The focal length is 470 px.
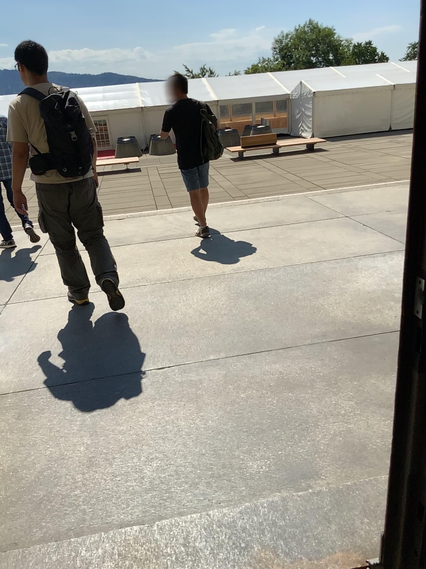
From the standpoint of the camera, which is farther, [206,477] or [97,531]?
[206,477]

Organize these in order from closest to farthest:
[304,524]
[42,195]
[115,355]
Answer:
[304,524], [115,355], [42,195]

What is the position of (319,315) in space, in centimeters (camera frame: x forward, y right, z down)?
(311, 71, 25)

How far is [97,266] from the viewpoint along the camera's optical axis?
3393mm

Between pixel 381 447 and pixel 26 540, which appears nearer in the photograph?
pixel 26 540

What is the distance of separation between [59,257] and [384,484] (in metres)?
2.64

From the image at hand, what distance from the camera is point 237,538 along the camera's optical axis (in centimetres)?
158

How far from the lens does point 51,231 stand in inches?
132

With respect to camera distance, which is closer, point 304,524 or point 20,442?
point 304,524

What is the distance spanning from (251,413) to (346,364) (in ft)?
2.11

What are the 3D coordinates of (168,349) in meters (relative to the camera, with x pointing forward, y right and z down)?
(2.89, -0.27, 0.43)

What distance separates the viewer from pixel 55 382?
8.59 ft

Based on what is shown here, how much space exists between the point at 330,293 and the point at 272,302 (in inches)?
17.0

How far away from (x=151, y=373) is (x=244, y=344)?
0.60 meters

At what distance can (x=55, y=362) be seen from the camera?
9.39 ft

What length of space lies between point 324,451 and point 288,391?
459 mm

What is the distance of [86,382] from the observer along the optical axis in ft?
8.46

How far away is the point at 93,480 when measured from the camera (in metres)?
1.89

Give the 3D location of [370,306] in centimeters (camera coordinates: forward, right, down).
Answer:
(314, 106, 19)

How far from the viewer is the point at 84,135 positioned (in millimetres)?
3002

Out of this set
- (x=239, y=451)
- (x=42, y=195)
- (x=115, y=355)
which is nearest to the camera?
(x=239, y=451)

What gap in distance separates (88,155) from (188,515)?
2268 millimetres

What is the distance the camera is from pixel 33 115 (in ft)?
9.90
